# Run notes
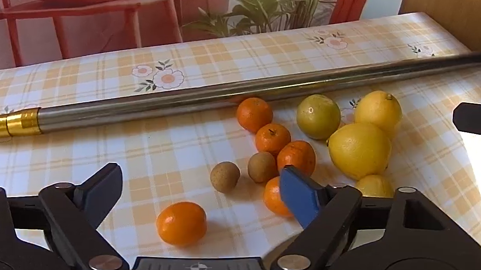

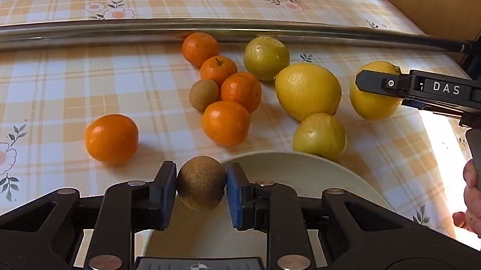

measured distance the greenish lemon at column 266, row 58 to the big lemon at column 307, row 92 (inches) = 2.4
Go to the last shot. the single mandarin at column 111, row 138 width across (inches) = 1.6
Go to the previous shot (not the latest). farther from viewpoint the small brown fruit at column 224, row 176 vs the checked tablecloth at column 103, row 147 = checked tablecloth
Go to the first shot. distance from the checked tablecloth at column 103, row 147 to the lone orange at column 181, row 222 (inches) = 5.2
